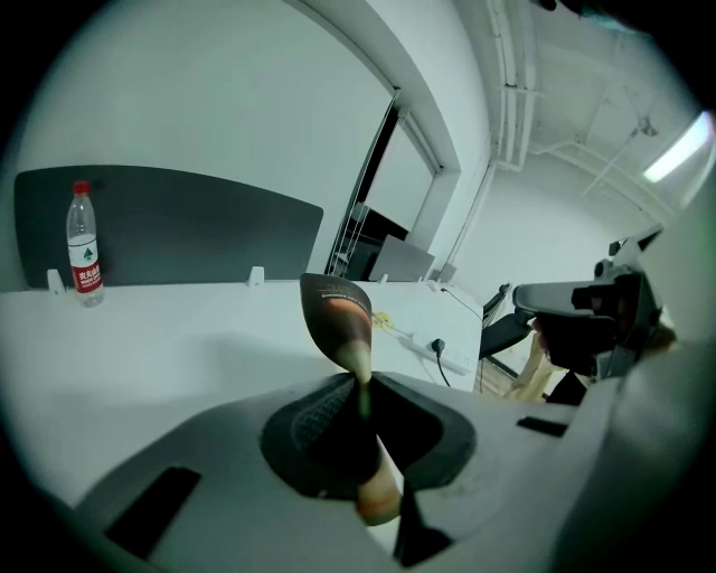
Depth-wise, which is further back, the surface at (416, 329) or the surface at (327, 251)?
Answer:
surface at (327, 251)
Depth-wise, which is further back, the surface at (232, 264) or the surface at (384, 280)?
Answer:
surface at (384, 280)
Depth-wise, which is further back, the surface at (235, 166) or the surface at (489, 383)?
Answer:
surface at (489, 383)
Estimate the camera's range to the surface at (495, 366). Use centimeters. Just the number.
Answer:
209.3
How far is it from the surface at (384, 280) over to the surface at (232, 264), in centimeters? Just the number.
Answer:
69.0
Next, the distance between the surface at (327, 251) and the surface at (235, 166). Use centimeters. Just the number.
Answer:
51.4
